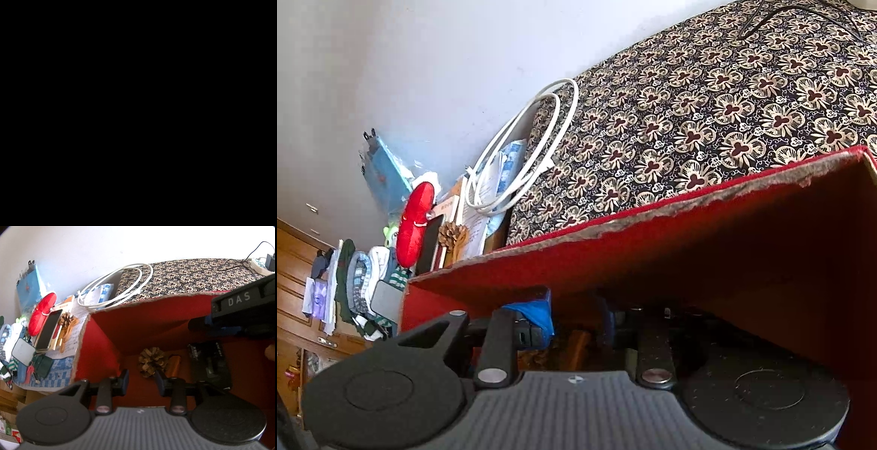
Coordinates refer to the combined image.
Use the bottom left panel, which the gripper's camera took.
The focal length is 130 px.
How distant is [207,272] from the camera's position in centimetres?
34.6

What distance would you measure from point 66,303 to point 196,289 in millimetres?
457

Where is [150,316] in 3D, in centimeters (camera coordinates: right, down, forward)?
(1.1, -2.9, 15.6)

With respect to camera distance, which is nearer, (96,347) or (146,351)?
(96,347)

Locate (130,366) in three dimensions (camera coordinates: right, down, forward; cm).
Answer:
(-2.1, 4.8, 22.9)

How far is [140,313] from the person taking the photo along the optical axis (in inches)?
5.98

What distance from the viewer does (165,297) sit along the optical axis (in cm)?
13.2

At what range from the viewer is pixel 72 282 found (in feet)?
1.642

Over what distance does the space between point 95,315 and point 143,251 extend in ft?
1.358

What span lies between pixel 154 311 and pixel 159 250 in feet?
1.348

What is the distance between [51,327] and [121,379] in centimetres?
39.4

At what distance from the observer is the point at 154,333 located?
0.186m

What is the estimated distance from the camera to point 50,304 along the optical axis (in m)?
0.410

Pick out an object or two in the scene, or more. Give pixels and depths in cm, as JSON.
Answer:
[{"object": "black packet", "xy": [209, 364], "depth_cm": 18.3}, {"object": "amber tube", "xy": [174, 368], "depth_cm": 20.5}, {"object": "box", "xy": [110, 336], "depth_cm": 19.1}, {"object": "pinecone", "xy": [152, 362], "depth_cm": 19.7}]

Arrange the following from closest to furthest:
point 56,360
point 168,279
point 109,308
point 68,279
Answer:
1. point 109,308
2. point 56,360
3. point 168,279
4. point 68,279

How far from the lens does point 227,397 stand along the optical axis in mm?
60

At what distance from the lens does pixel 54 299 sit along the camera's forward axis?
0.421m

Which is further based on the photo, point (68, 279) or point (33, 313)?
point (68, 279)
